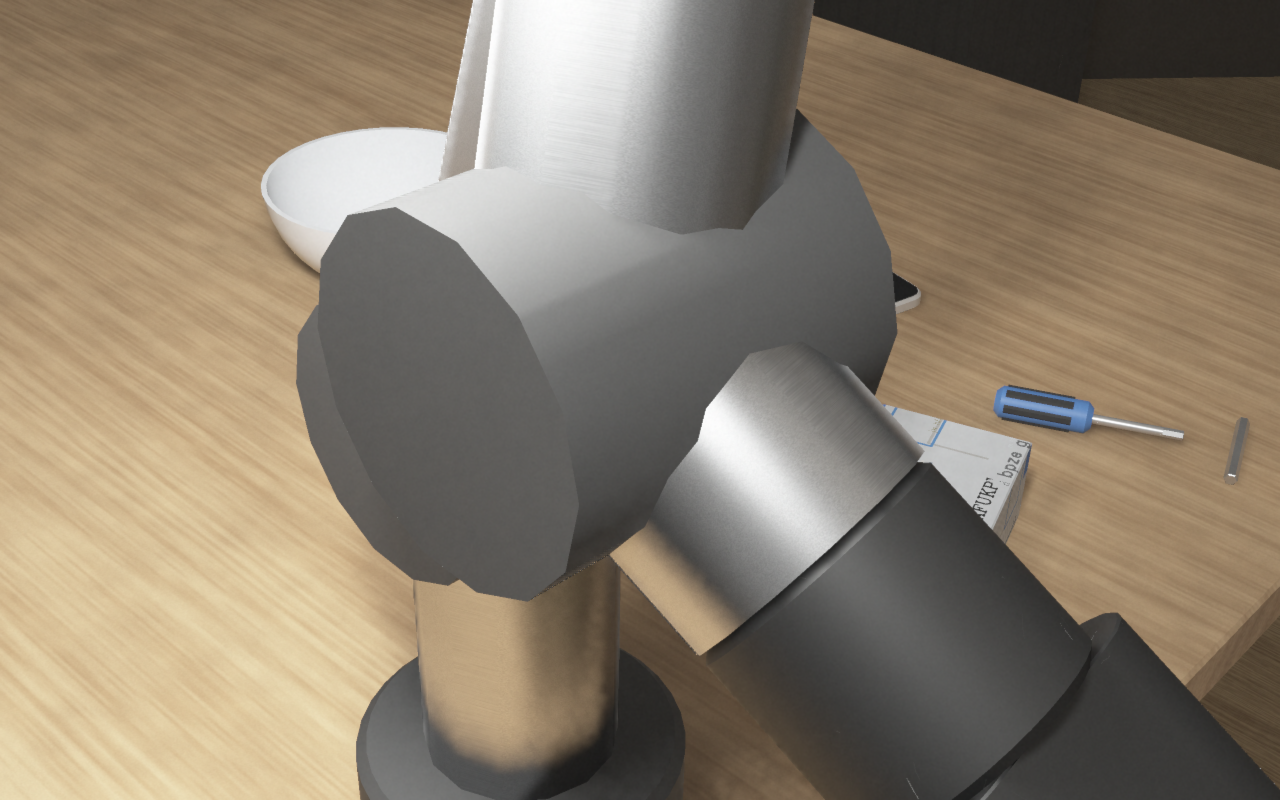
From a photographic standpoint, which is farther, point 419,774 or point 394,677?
point 394,677

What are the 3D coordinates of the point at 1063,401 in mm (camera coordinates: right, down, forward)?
(212, 1, 825)

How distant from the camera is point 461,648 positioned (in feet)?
1.78

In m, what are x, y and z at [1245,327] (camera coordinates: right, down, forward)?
(0.340, -0.041, 0.923)

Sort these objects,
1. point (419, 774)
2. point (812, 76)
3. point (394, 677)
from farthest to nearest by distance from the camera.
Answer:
1. point (812, 76)
2. point (394, 677)
3. point (419, 774)

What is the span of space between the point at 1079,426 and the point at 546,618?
1.276 ft

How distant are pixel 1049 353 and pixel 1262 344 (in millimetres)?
121

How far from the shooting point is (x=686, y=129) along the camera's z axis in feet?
1.12

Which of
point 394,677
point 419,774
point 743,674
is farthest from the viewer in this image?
point 394,677

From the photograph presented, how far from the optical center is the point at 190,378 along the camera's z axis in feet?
2.82

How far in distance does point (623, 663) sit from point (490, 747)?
0.09 m

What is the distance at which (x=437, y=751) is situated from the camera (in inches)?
22.94

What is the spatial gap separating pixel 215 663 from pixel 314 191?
37.3 cm

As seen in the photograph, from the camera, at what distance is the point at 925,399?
85.6 centimetres

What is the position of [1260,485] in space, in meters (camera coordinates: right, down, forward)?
(0.301, 0.042, 0.799)

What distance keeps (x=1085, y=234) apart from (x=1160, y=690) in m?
0.68

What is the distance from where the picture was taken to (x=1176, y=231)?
1.02 m

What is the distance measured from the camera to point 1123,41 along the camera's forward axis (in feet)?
11.22

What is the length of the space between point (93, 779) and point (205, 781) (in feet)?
0.14

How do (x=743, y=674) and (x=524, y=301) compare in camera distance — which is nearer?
(x=524, y=301)

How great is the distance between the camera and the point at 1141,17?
11.136ft

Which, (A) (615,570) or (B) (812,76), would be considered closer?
(A) (615,570)

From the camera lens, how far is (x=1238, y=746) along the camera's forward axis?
0.38 m
